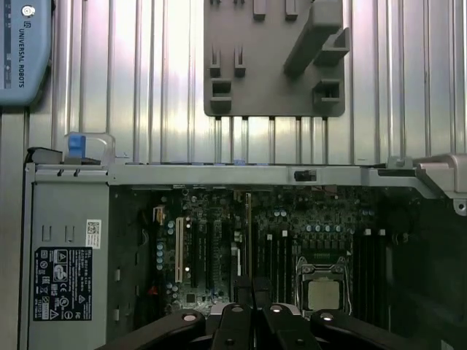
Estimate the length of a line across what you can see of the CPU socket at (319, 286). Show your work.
Physical size: about 6.8 cm
Edge pixels: (299, 289), (347, 284)
Size in the image = sqrt((347 - 299)^2 + (289 - 284)^2) = 48 px
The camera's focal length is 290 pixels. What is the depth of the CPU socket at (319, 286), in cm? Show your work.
Distance from the camera = focal length * physical size / size in the image = 290 * 6.8 / 48 = 41.1 cm
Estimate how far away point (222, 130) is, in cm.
42.5
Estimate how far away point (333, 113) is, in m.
0.425
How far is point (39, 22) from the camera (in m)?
0.386
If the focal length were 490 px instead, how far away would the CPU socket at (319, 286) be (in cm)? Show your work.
Distance from the camera = focal length * physical size / size in the image = 490 * 6.8 / 48 = 69.4 cm
